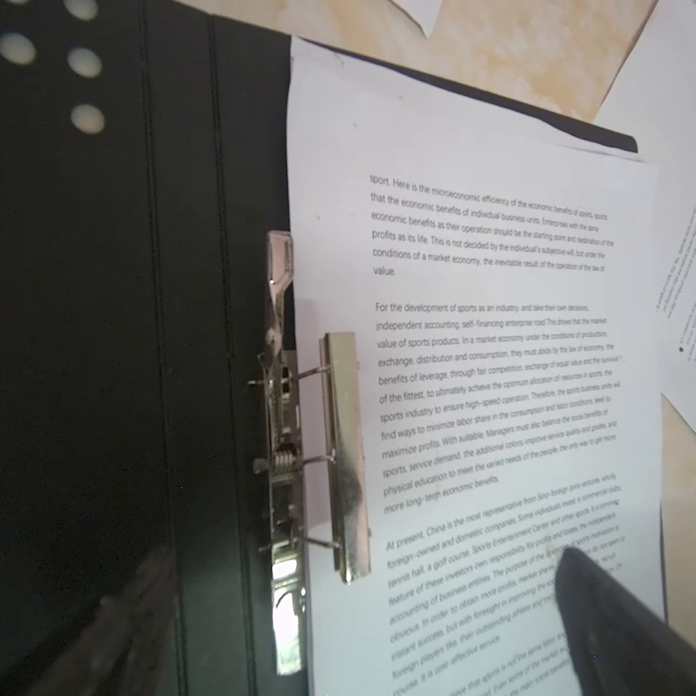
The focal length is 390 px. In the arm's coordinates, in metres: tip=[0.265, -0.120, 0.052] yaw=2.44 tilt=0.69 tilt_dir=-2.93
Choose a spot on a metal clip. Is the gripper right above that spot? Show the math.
Metal clip: at (343, 457)
Where the gripper would land: (319, 533)
Error right in the image: about 0.005 m
Error up in the image: about 0.022 m
Image right, in the arm's axes = (cos(yaw), sin(yaw)) = (cos(2.44), sin(2.44)) = (-0.764, 0.645)
Image up, in the arm's axes = (-sin(yaw), cos(yaw)) = (-0.645, -0.764)
Move = error right * image right + error up * image up = 0.005 * (-0.764, 0.645) + 0.022 * (-0.645, -0.764) = (-0.018, -0.014) m
New position = tip + move = (0.265, -0.120) + (-0.018, -0.014) = (0.247, -0.134) m
Length of the move = sqrt((-0.018)^2 + (-0.014)^2) = 0.023 m
Lined up (within 0.02 m)? 0.023 >= 0.02, so no
